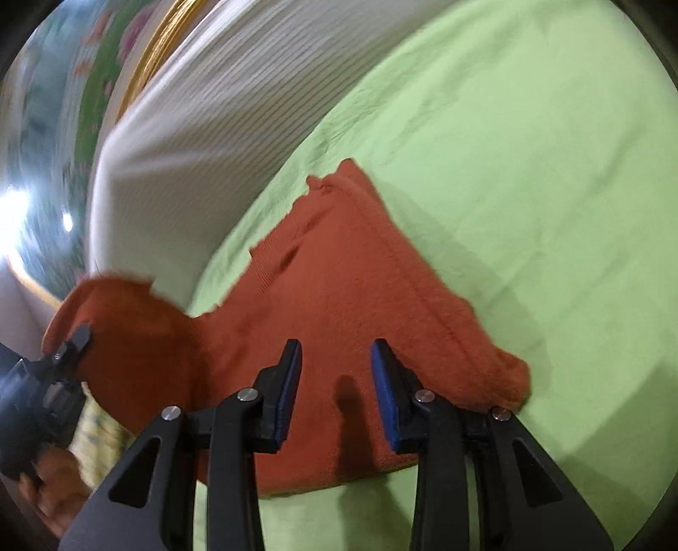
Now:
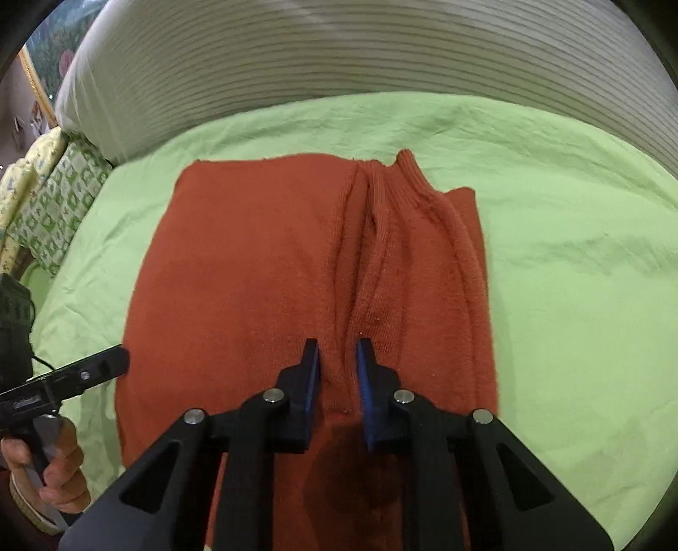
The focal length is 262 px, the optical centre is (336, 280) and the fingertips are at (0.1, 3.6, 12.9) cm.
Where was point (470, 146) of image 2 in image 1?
[343, 141]
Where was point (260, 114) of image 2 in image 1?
[239, 228]
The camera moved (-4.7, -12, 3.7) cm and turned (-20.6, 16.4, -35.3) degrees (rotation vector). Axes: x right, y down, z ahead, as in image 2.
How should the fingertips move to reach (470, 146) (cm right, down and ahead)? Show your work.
Same point in image 1: (343, 141)
Lens distortion: large, but it has little effect on this depth
Without the rotation = (343, 141) rotated by (20.6, -16.4, 35.3) degrees = (399, 13)
Shift in y = 13 − 146 = -133 px
Pixels from centre = 13 − 280 = -267 px
Depth = (focal length × move down − pixels from centre × move ahead) / shift = (262 × (-12) − (-267) × 3.7) / (-133) = (-3144 − (-987.9)) / (-133) = -2156.1 / (-133) = 16.2 cm
Right of the camera ≈ 10.2 cm
Down from the camera ≈ -10.2 cm
From the fingertips = (right, down, depth) − fingertips = (10.2, -10.2, 16.2) − (0.1, 3.6, 12.9) = (10.1, -13.8, 3.3) cm
If I closed now, would that point be between the fingertips? no
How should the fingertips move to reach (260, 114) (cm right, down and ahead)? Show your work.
Same point in image 1: (239, 228)
Lens distortion: too large to triangulate
Depth by eye ≈ 24.5 cm
Right of the camera ≈ -8.6 cm
Down from the camera ≈ -18.9 cm
From the fingertips = (right, down, depth) − fingertips = (-8.6, -18.9, 24.5) − (0.1, 3.6, 12.9) = (-8.7, -22.5, 11.6) cm
If I closed now, would that point be between the fingertips? no
